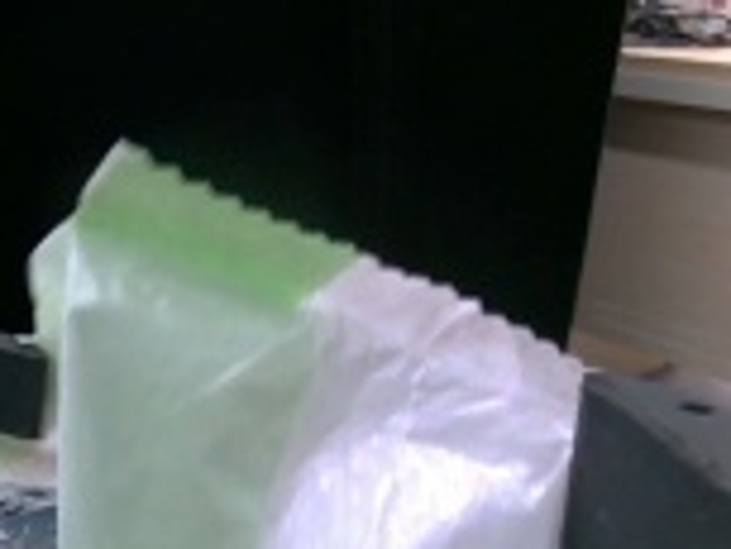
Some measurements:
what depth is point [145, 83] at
Around 1.546 m.

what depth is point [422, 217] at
Around 1.714 m.

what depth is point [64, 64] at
Around 1.433 m.

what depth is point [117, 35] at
Around 1.488 m.

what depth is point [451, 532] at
Around 0.105 m.

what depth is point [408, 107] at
Around 1.668 m.

